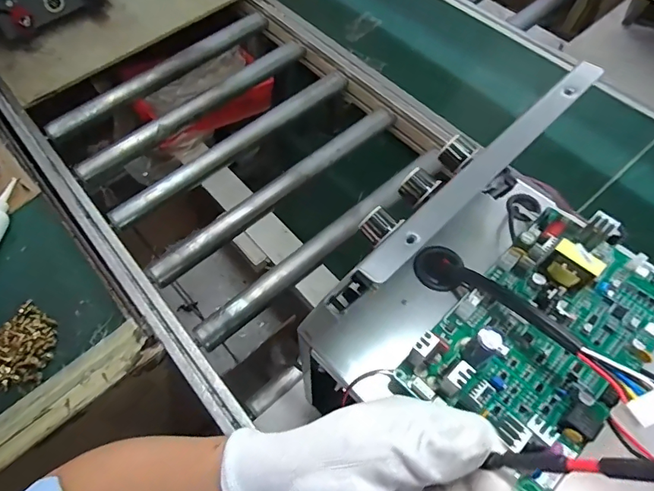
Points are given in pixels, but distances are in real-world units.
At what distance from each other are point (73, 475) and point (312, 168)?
67.6 cm

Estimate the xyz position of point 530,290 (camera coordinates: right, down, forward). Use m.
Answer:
(0.156, 0.035, 0.355)

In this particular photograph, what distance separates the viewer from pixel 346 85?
1.041 m

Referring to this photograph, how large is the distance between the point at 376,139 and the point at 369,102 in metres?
0.129

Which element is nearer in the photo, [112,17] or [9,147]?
[9,147]

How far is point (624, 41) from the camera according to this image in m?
1.010

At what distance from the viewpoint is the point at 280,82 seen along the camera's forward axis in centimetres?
169.8

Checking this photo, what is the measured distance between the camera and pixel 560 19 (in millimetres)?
1616

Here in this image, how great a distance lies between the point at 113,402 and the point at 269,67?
0.791m

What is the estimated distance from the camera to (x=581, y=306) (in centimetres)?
35.3

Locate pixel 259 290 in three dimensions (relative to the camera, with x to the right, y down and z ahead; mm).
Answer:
(-116, 76, 739)

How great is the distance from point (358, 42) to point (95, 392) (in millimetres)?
915

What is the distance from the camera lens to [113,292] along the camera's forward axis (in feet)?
2.313

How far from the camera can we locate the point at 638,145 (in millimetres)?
919

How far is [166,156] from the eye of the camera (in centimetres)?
118.4

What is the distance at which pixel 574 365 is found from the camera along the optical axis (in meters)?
0.329

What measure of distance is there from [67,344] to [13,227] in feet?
0.879

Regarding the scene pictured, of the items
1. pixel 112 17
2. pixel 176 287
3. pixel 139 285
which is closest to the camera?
pixel 139 285

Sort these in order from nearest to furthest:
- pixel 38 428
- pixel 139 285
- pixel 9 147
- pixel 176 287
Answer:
pixel 38 428, pixel 139 285, pixel 9 147, pixel 176 287

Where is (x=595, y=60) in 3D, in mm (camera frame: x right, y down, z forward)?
(567, -394, 986)

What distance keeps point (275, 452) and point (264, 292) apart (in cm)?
50.0

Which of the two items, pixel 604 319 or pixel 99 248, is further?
pixel 99 248

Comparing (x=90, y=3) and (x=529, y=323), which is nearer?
(x=529, y=323)
